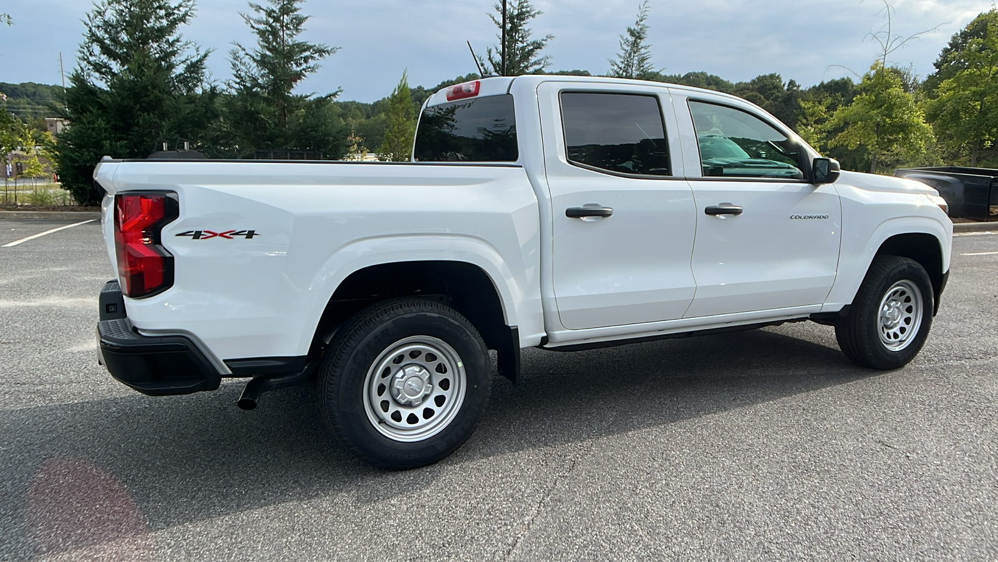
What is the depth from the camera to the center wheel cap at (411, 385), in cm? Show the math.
Edge pixels: (389, 386), (432, 386)
Real span parallel to the image plane ≈ 20.9 cm
Span in pixels = 432 − 389 = 43 px
Focal length ≈ 650 px
Distance from the camera = focal length × real span / span in pixels = 650 × 20.9 / 43 = 315.9 cm
